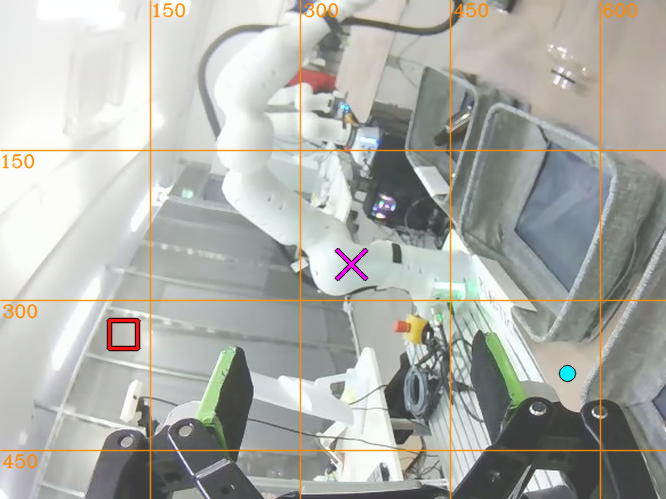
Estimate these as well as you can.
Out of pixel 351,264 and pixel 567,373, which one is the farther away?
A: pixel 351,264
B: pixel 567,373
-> A: pixel 351,264
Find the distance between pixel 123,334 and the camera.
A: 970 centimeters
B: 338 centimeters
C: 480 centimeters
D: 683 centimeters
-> B: 338 centimeters
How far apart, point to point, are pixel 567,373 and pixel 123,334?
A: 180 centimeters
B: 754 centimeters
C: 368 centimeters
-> C: 368 centimeters
